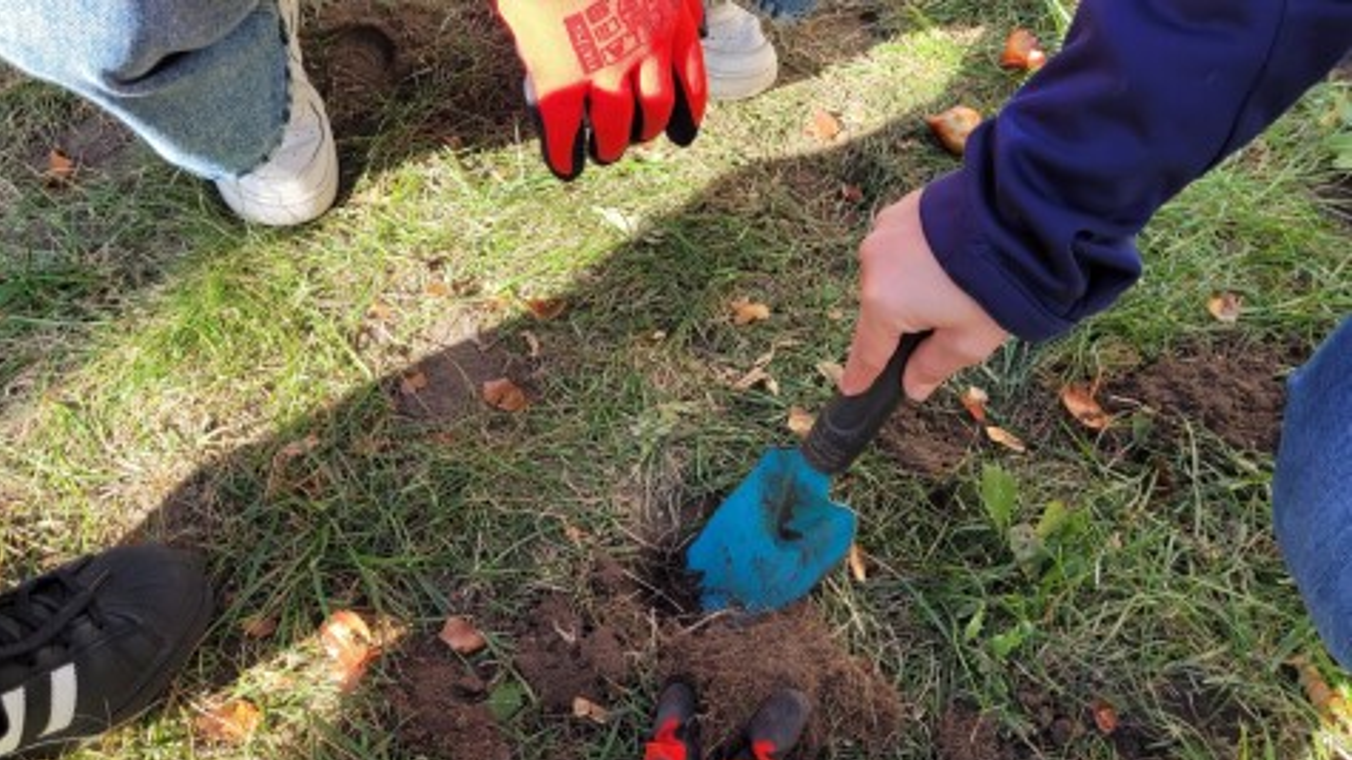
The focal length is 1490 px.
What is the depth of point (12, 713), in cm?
98.9
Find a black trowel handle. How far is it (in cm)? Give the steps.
Location: (858, 414)
Opposite edges: (815, 468), (926, 331)
Size in pixels = √((926 − 815)² + (468 − 331)²) = 176 px
Real size ≈ 11.1 cm
Distance = focal length × real size / size in pixels = 1490 × 11.1 / 176 = 94.0 cm
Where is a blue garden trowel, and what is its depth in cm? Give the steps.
Location: (792, 505)
Opposite edges: (715, 607), (923, 334)
Size in pixels = √((923 − 715)² + (607 − 334)²) = 343 px
Real size ≈ 24.9 cm
Distance = focal length × real size / size in pixels = 1490 × 24.9 / 343 = 108.2 cm
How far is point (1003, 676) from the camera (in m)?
1.08
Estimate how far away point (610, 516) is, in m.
1.15
